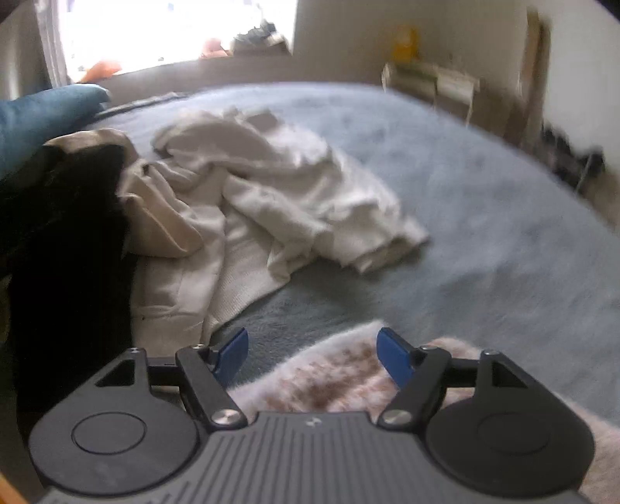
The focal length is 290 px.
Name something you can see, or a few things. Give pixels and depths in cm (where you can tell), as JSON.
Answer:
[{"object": "grey-blue bedspread", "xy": [484, 216], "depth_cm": 34.6}, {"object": "fluffy pink-and-brown garment", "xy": [329, 380]}, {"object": "bright window", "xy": [174, 30]}, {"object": "teal pillow", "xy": [42, 113]}, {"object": "black garment", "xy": [69, 248]}]

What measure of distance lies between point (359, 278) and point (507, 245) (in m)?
0.212

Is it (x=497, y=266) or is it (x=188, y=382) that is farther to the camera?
(x=497, y=266)

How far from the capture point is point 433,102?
4.961 feet

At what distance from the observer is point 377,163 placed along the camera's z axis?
433 millimetres

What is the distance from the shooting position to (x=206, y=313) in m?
0.205

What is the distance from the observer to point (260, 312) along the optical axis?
21.7 centimetres

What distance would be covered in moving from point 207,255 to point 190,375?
18.1 cm

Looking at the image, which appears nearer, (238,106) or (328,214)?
(328,214)

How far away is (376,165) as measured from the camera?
1.397 feet

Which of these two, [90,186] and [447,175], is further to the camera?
[447,175]

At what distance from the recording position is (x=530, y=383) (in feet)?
0.212

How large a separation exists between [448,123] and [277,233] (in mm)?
807

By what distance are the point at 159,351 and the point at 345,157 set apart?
36.4 cm

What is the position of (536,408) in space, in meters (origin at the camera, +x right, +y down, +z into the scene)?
(0.060, 0.037, 0.053)

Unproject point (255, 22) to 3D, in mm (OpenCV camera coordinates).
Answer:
(-402, -1754, 1494)

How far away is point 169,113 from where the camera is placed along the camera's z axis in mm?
653

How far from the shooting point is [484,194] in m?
0.399
